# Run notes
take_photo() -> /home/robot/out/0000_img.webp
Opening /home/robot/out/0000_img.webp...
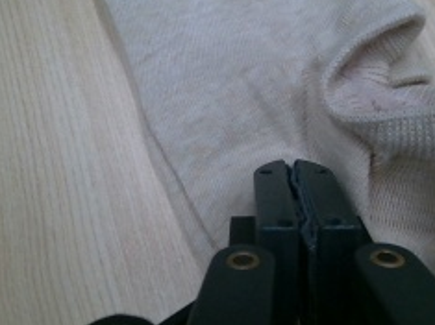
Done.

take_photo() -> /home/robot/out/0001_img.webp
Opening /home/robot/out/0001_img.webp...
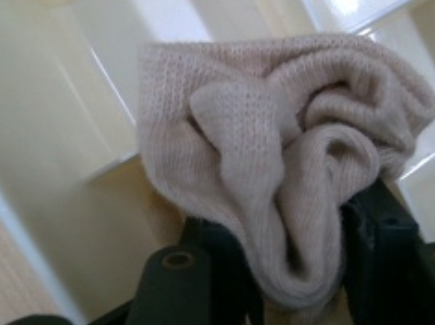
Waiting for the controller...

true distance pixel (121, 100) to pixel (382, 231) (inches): 4.0
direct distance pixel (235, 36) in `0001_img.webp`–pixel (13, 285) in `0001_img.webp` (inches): 4.7
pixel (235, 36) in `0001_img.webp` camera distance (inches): 5.5
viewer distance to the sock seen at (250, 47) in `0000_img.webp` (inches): 5.2
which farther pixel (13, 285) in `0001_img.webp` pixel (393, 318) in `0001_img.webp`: pixel (13, 285) in `0001_img.webp`
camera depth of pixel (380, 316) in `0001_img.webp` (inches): 2.8
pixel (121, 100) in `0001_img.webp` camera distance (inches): 5.6
